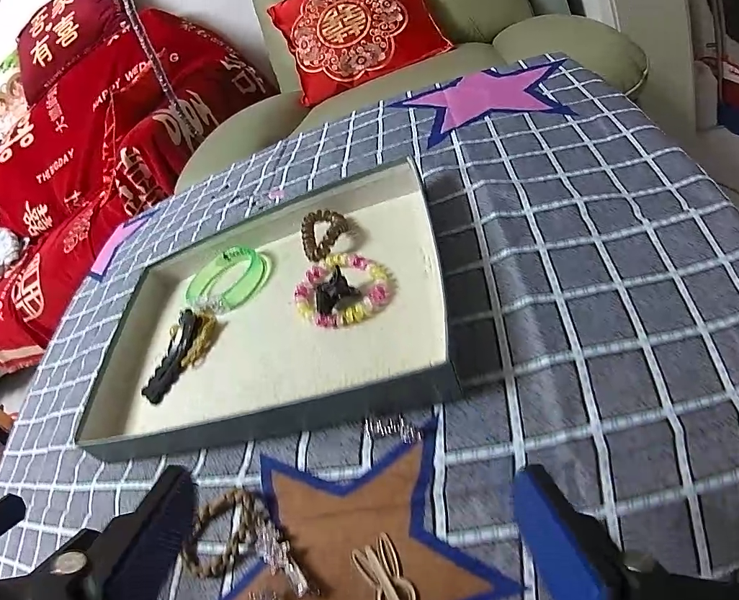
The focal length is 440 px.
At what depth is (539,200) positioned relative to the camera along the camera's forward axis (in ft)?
1.001

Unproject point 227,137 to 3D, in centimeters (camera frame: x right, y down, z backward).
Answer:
(-31.7, -37.8, -93.2)

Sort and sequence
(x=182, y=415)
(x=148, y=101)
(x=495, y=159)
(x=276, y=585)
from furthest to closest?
(x=148, y=101), (x=495, y=159), (x=182, y=415), (x=276, y=585)

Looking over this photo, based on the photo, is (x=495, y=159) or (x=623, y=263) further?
(x=495, y=159)

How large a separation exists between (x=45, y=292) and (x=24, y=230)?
0.741m

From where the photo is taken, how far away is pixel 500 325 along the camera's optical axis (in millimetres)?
247

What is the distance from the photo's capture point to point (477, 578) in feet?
0.520

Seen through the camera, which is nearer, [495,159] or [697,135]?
[495,159]

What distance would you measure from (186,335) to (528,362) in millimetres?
257

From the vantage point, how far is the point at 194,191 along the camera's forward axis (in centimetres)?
62.8

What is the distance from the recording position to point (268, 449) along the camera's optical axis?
248 millimetres

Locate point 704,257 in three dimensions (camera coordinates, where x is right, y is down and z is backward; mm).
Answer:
(209, -34, -218)

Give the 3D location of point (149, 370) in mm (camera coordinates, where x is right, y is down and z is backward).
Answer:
(-193, 58, -352)

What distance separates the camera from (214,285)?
395 mm

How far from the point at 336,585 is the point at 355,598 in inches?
0.47

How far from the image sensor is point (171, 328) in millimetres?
380

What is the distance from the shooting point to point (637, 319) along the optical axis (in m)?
0.214

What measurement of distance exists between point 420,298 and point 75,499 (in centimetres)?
32.3

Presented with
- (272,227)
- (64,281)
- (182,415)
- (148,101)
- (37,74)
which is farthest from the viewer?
(37,74)

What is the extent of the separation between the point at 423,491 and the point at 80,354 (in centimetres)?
44.5

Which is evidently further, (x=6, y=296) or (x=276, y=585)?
(x=6, y=296)

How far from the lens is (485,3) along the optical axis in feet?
3.186

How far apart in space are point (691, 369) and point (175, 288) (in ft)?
1.450
